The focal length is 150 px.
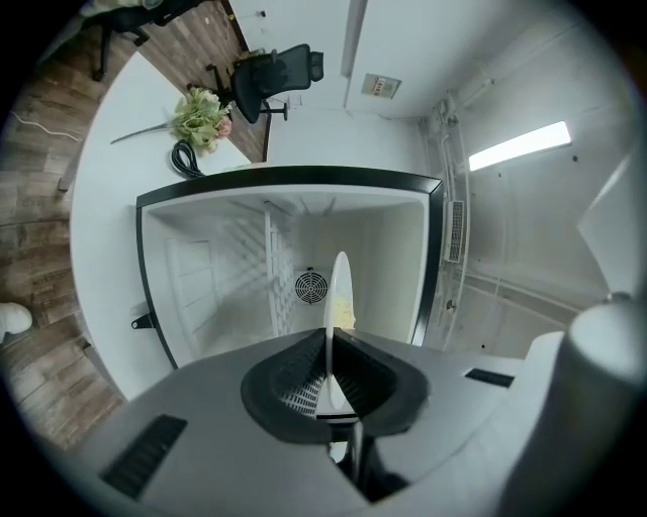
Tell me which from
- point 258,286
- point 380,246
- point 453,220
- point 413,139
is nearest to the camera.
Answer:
point 380,246

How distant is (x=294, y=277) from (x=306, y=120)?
2.948 metres

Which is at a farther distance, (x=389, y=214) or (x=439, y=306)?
(x=439, y=306)

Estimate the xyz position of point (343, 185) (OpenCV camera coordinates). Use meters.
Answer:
(0.018, -0.074, 0.148)

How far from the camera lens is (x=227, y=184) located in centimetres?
14.1

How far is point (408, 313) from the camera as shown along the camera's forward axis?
0.605ft

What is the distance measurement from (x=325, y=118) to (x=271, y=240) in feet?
9.925

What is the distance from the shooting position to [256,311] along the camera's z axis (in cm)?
36.3

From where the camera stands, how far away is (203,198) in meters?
0.141

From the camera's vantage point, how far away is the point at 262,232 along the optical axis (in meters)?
0.338

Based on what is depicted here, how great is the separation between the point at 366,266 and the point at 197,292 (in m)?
0.380

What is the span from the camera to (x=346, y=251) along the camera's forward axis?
1.202ft

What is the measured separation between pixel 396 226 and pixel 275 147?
2791 millimetres

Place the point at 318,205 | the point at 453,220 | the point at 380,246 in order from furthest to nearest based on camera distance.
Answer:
the point at 453,220
the point at 380,246
the point at 318,205

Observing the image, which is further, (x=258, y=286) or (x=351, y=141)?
(x=351, y=141)

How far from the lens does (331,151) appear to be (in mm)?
2221

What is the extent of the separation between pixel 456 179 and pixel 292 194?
2.824 meters

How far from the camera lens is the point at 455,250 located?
1.693m

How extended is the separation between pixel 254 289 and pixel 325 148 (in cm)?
263.4

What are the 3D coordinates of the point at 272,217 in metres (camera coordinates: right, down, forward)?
(-0.073, -0.055, 0.201)

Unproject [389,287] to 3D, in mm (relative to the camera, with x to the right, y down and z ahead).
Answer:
(105, 50, 237)

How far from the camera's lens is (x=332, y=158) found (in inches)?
88.33

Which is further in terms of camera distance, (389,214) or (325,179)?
(389,214)
